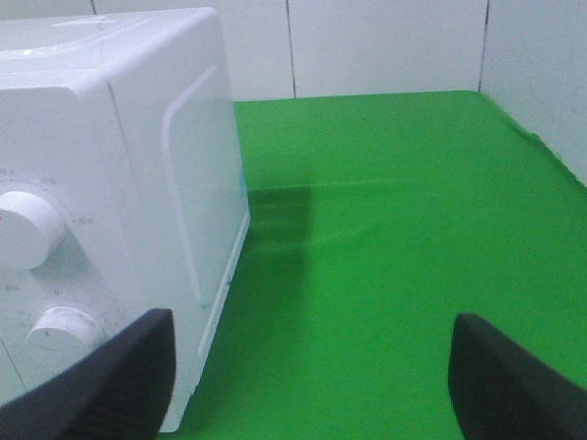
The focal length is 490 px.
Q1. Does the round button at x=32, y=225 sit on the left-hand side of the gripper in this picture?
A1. Yes

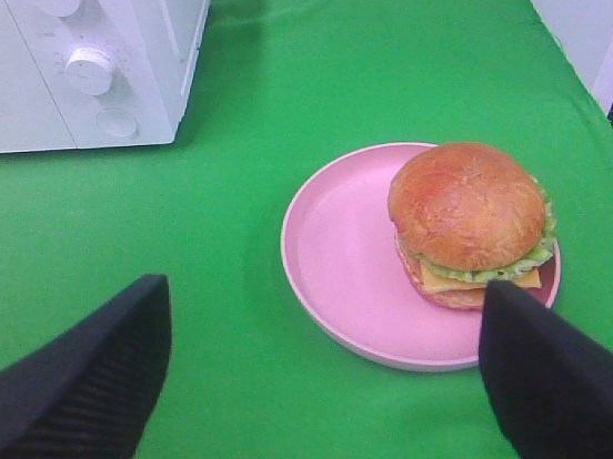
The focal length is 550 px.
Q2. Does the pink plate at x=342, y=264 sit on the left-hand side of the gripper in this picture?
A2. No

